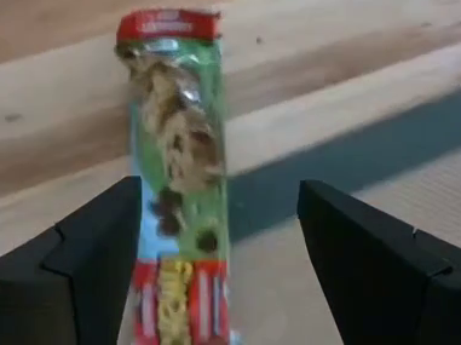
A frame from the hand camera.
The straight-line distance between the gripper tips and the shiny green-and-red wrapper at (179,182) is 4 cm.
